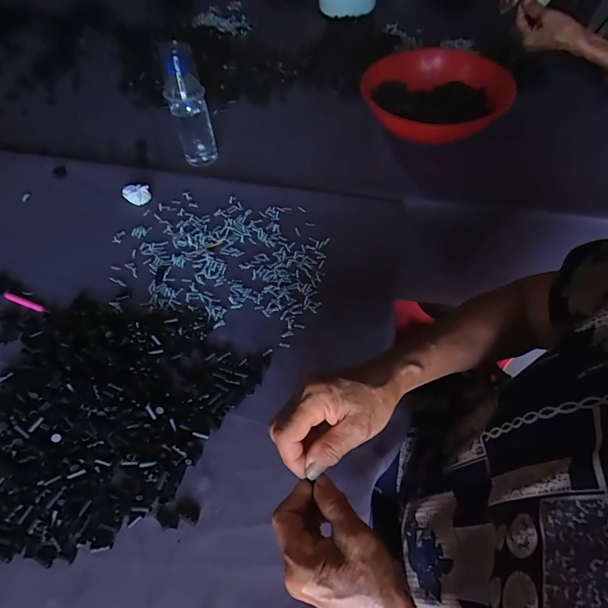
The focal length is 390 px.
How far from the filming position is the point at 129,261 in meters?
0.56

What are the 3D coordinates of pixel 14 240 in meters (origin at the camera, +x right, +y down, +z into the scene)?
(-0.446, -0.098, 0.594)

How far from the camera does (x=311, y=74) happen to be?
82.9 cm

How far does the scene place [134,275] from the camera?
546 millimetres

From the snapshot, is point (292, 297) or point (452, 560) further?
point (292, 297)

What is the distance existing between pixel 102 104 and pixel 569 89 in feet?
3.00

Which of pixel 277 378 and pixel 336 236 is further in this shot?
pixel 336 236

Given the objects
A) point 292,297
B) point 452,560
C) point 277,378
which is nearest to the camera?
point 452,560

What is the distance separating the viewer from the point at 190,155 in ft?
2.27

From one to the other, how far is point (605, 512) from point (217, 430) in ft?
1.10

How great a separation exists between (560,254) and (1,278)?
32.58 inches

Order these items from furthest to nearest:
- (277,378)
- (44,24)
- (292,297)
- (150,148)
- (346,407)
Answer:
(44,24), (150,148), (292,297), (277,378), (346,407)

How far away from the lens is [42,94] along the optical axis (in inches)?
33.86

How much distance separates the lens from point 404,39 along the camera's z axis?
2.876ft

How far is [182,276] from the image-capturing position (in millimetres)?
540

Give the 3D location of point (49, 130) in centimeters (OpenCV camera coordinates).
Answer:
(-52.9, -36.0, 80.2)

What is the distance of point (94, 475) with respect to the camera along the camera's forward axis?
1.295 ft

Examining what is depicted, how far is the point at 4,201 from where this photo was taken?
0.64m

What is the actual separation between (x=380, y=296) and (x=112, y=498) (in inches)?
20.80

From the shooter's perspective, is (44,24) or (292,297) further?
(44,24)

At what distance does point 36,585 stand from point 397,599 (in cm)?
32.9

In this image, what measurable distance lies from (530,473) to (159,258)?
503mm

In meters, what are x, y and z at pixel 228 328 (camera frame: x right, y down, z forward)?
(-0.096, 0.031, 0.492)
